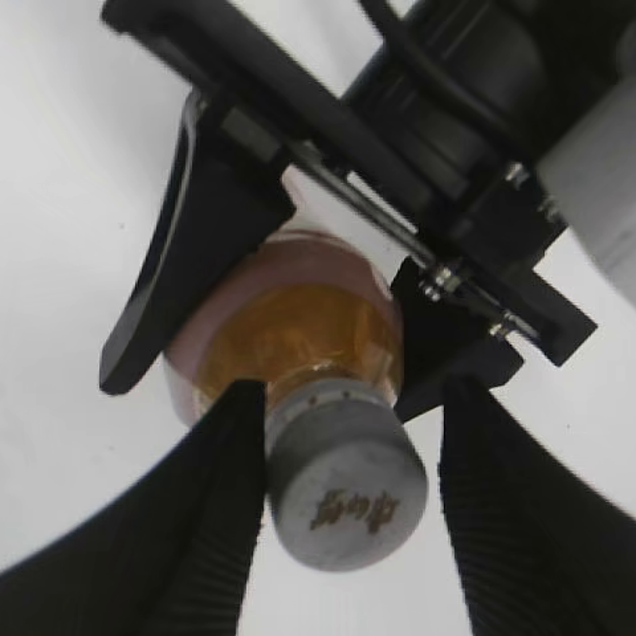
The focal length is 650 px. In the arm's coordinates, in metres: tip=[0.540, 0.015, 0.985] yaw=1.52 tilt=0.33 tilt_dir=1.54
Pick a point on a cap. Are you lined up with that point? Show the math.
Cap: pixel (345, 490)
Going straight down, the gripper lands at: (358, 430)
Offset right in the picture ≈ -0.006 m
Offset up in the picture ≈ -0.004 m
Picture right, in the arm's axes = (cos(yaw), sin(yaw)) = (cos(1.52), sin(1.52)) = (0.051, 0.999)
Picture up, in the arm's axes = (-sin(yaw), cos(yaw)) = (-0.999, 0.051)
Move = offset right * picture right + offset up * picture up = -0.006 * (0.051, 0.999) + (-0.004) * (-0.999, 0.051) = (0.004, -0.006) m
Goal = tip + move = (0.540, 0.015) + (0.004, -0.006) = (0.544, 0.009) m
Distance to move = sqrt(0.004^2 + (-0.006)^2) = 0.007 m
Lined up (within 0.02 m)? 0.007 < 0.02, so yes
